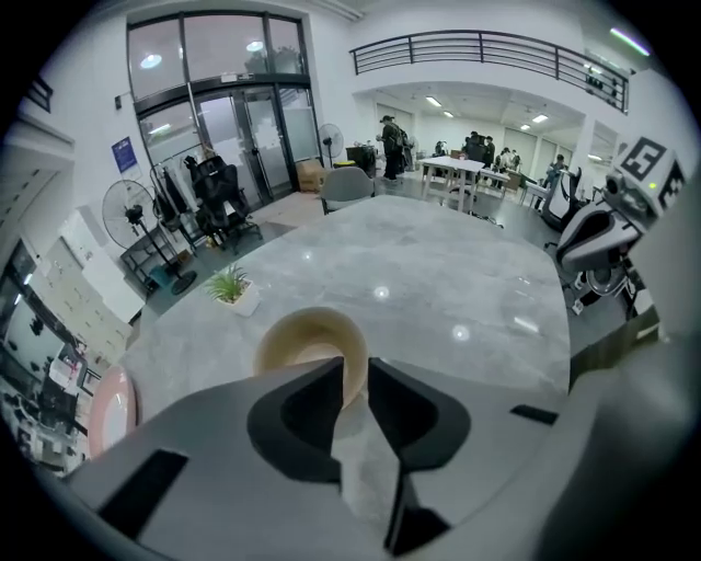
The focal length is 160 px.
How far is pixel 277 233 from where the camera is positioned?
82.05 inches

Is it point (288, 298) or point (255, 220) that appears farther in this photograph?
point (255, 220)

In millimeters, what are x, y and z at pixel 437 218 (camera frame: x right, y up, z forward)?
(252, 181, 447)

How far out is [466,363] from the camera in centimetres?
17.4

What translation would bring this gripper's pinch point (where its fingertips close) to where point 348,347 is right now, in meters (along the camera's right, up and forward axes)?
(-0.013, -0.026, 0.071)

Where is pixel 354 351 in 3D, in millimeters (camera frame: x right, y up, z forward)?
(1, -79, 171)

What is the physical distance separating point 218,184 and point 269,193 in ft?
6.269

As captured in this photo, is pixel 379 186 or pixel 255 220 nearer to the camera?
pixel 255 220

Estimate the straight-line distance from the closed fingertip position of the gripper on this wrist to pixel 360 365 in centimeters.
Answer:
5.0

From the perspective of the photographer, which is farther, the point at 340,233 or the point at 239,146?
the point at 239,146

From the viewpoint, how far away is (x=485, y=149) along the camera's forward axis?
1.653 meters

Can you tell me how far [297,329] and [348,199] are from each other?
4.227ft

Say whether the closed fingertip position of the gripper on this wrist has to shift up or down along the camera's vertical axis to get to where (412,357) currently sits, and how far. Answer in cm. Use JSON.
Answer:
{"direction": "down", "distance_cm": 4.7}

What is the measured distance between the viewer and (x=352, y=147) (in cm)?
331.7

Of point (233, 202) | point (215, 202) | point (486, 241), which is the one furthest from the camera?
point (233, 202)

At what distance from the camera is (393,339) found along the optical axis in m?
0.211

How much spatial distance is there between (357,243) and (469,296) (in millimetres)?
253

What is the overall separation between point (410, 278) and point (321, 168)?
3.820 meters

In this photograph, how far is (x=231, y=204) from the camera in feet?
5.114

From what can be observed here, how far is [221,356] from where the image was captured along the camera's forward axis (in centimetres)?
20.2

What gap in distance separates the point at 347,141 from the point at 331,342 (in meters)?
4.930

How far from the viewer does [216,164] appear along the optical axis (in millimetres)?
1193

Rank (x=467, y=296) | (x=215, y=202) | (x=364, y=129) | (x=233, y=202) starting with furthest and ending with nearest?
1. (x=364, y=129)
2. (x=233, y=202)
3. (x=215, y=202)
4. (x=467, y=296)

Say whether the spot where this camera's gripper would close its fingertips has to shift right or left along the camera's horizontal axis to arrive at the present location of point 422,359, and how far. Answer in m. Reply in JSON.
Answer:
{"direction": "right", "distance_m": 0.079}

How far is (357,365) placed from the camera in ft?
0.513

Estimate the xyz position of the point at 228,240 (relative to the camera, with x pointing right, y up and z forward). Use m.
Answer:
(-1.824, 0.561, 2.044)

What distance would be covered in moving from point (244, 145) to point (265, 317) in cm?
365.6
